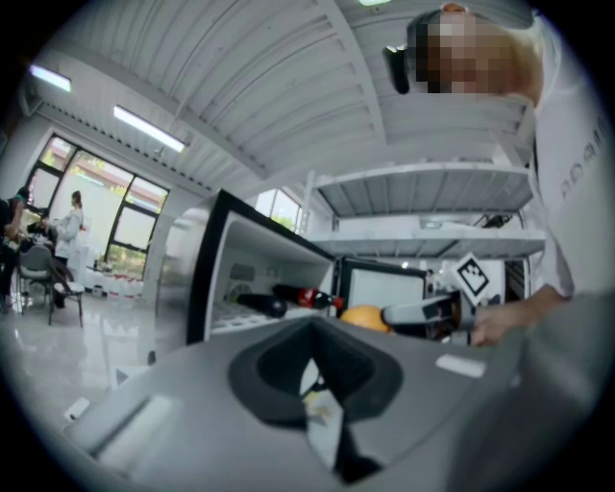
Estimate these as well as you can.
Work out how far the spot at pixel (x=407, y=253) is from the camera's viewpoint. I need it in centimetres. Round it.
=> approximately 102 centimetres
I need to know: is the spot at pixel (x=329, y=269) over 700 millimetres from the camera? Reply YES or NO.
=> NO
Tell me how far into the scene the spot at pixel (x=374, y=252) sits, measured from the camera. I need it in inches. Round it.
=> approximately 43 inches
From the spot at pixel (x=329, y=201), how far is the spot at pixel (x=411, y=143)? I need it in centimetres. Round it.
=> approximately 127 centimetres
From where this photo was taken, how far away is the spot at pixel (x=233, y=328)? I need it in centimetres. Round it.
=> approximately 18 centimetres
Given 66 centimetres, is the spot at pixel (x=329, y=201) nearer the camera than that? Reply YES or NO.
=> NO
